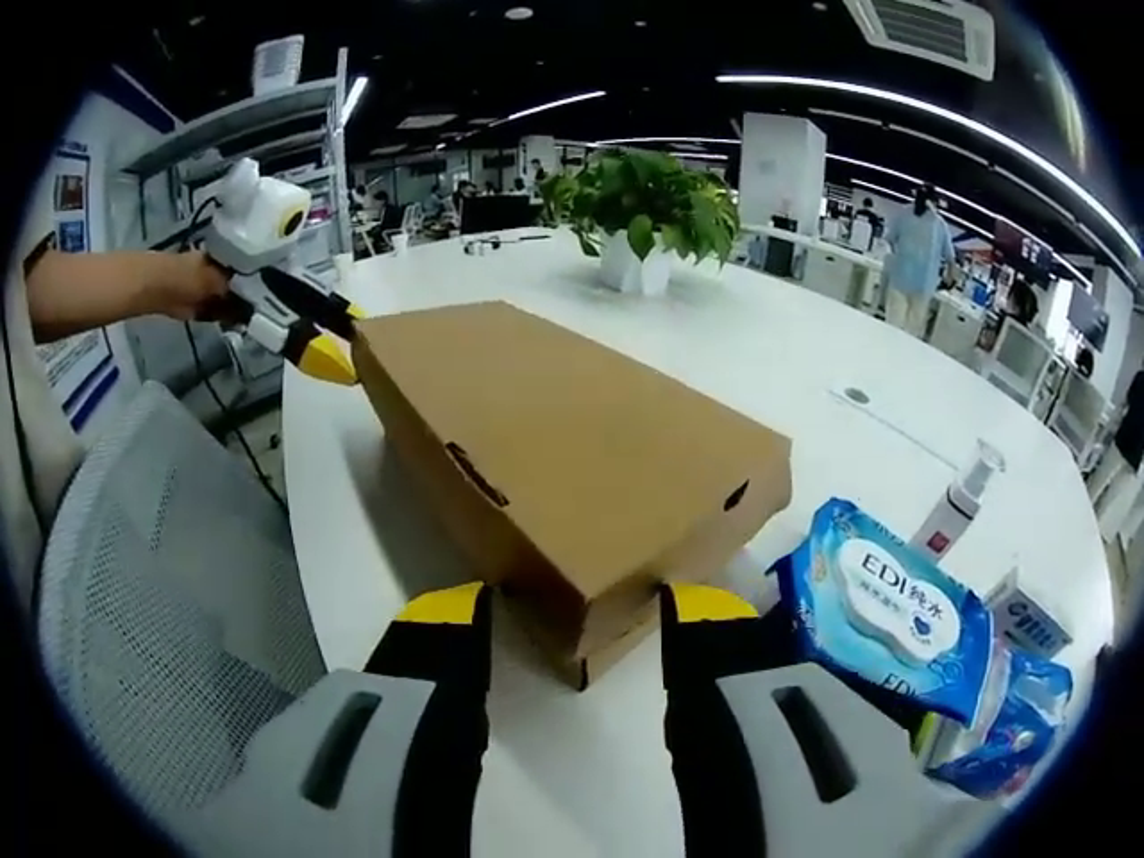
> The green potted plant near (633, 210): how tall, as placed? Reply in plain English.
It stands 25.1 cm high.
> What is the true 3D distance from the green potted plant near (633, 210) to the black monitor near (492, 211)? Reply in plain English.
~256.1 cm
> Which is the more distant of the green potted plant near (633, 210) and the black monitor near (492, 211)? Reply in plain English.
The black monitor is farther.
